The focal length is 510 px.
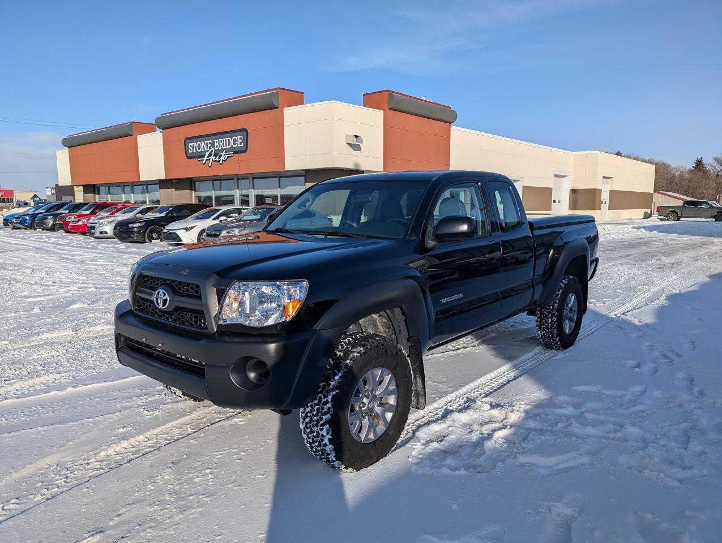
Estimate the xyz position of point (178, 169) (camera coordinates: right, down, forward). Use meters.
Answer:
(-10.78, -5.99, 29.77)

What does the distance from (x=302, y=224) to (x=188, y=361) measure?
1.72m

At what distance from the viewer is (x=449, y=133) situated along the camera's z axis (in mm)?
26844

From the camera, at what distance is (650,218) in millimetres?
50969

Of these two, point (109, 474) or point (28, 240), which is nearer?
point (109, 474)

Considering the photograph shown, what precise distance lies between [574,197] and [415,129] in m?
20.6

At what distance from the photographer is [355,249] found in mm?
3266

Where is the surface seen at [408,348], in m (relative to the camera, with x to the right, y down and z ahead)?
(0.33, 0.54, 3.54)

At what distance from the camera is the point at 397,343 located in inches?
129

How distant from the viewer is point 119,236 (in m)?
18.2

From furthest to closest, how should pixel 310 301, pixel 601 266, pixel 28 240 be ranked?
pixel 28 240, pixel 601 266, pixel 310 301

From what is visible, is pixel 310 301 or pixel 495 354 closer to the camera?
pixel 310 301

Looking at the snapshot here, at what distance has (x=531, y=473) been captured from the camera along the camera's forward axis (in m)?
3.05

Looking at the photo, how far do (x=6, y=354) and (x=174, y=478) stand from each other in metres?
3.43

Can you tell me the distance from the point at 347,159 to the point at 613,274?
13690 millimetres

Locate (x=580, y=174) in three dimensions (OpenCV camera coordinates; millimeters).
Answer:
(17000, -7534, 39188)

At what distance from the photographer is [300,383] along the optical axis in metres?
2.75

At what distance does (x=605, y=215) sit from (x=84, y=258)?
3957 cm

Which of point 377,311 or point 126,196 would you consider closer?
point 377,311

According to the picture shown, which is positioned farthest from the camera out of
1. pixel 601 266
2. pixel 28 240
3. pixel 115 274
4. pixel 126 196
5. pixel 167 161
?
pixel 126 196

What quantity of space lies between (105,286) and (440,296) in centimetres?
749

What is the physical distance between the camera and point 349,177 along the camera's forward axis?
185 inches

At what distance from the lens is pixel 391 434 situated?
3225 mm
